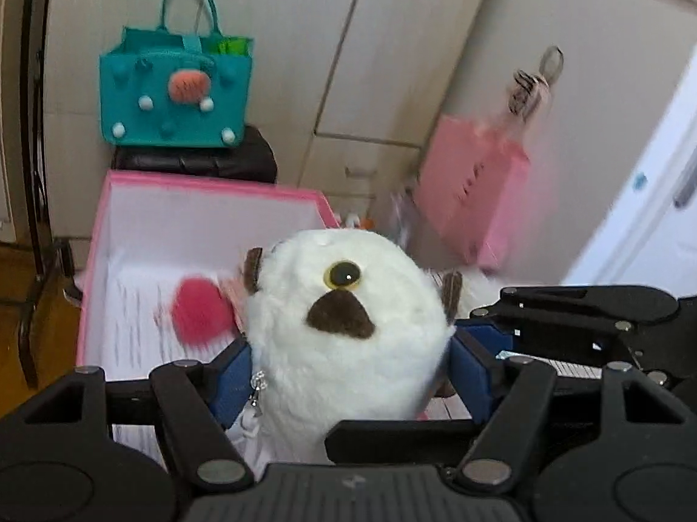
[request] If the white plush toy and the red-pink pompom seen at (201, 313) traded places, would the red-pink pompom end up to the right or left of the white plush toy?
Options: left | right
[reply] right
[request] Looking from the camera, where would a wedge on the red-pink pompom stop it from drifting sideways into the white plush toy, right or left?
Options: left | right
[reply] right
